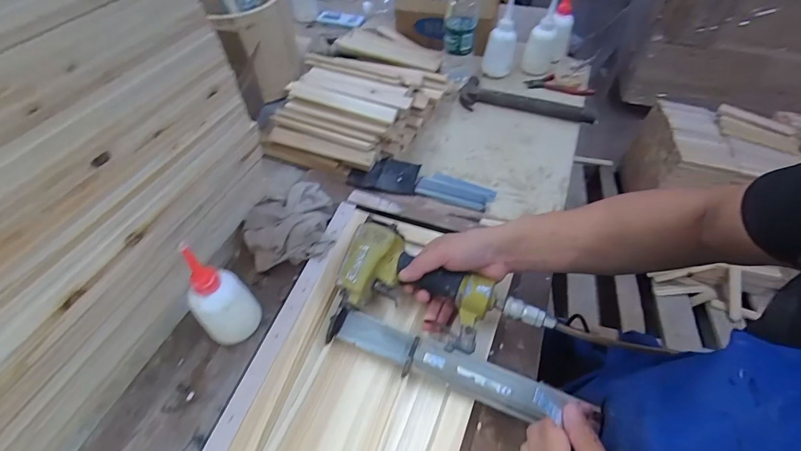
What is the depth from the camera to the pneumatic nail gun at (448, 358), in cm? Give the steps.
Edges: (339, 290), (577, 400)
True span parallel to the image plane ≈ 31.5 cm
Span in pixels = √((577 − 339)² + (400 − 290)²) = 262 px
Focal length ≈ 380 px
Distance from the camera = focal length × true span ÷ span in pixels = 380 × 31.5 ÷ 262 = 45.7 cm
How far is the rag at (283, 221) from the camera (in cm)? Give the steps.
Edges: (245, 245), (334, 208)
True span parallel to the image plane ≈ 14.7 cm
Span in pixels = √((334 − 245)² + (245 − 208)²) = 96 px
Distance from the camera = focal length × true span ÷ span in pixels = 380 × 14.7 ÷ 96 = 58.2 cm
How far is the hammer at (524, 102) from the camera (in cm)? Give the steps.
Edges: (463, 84), (592, 122)
True span parallel to the image plane ≈ 28.2 cm
Span in pixels = √((592 − 463)² + (122 − 84)²) = 134 px
Distance from the camera = focal length × true span ÷ span in pixels = 380 × 28.2 ÷ 134 = 80.0 cm
